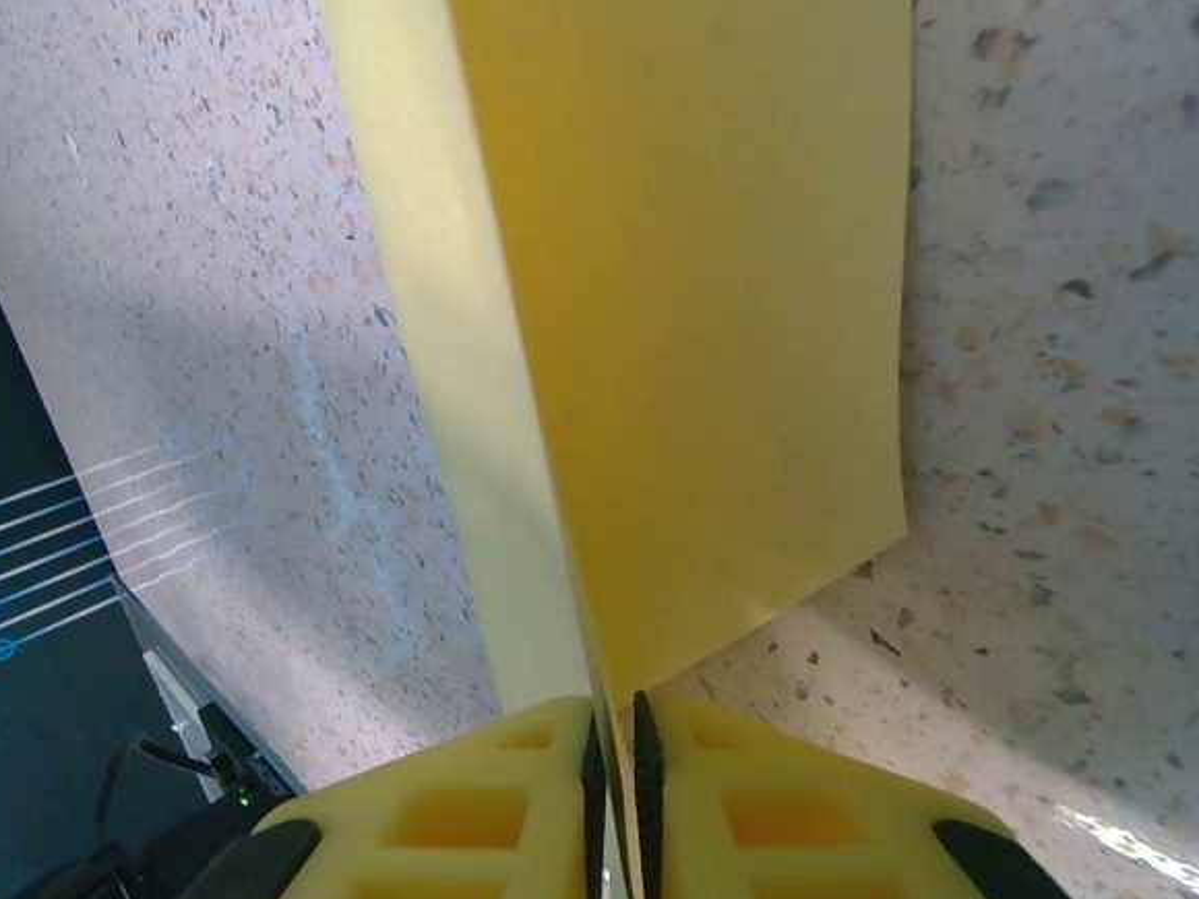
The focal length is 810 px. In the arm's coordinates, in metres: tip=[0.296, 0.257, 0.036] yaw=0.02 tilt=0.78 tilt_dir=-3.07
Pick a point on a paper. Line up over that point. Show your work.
Paper: pixel (654, 168)
Where the gripper would land: (766, 615)
Error right in the picture ≈ 0.001 m
Error up in the picture ≈ 0.062 m
Picture right, in the arm's axes = (cos(yaw), sin(yaw)) = (cos(0.02), sin(0.02)) = (1.000, 0.020)
Picture up, in the arm's axes = (-sin(yaw), cos(yaw)) = (-0.020, 1.000)
Move = error right * picture right + error up * picture up = 0.001 * (1.000, 0.020) + 0.062 * (-0.020, 1.000) = (0.000, 0.062) m
New position = tip + move = (0.296, 0.257) + (0.000, 0.062) = (0.296, 0.319) m
Length of the move = sqrt(0.000^2 + 0.062^2) = 0.062 m
Lined up before moving (within 0.02 m)? 0.062 >= 0.02, so no
